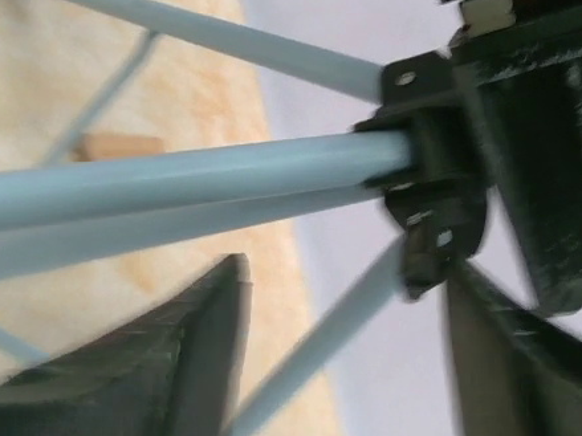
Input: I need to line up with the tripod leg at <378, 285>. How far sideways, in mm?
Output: Right 11 millimetres
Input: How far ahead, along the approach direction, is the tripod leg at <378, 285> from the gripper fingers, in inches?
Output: Approximately 0.5 inches
